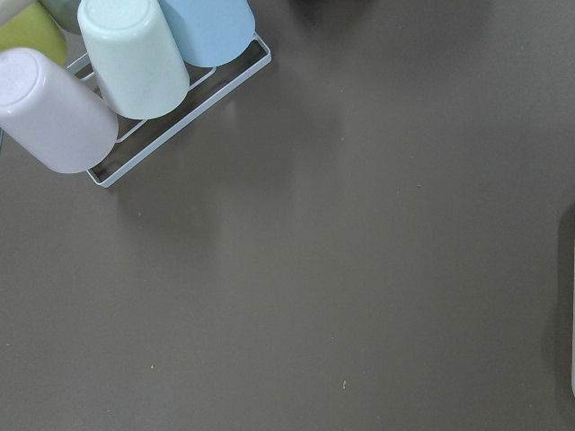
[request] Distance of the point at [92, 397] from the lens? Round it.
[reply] approximately 41 cm
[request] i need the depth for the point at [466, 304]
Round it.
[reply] approximately 40 cm
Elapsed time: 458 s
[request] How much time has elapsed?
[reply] 458 seconds
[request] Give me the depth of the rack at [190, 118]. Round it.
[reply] approximately 44 cm
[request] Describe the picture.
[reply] Several pastel-coloured cups sit upside down on a light-coloured rack at the upper left of a mostly empty dark surface.
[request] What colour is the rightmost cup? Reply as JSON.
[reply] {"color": "light blue"}
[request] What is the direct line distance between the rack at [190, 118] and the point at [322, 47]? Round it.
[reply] approximately 16 cm
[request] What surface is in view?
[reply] It is a plain, dark grey-brown flat surface with a few tiny specks on it.
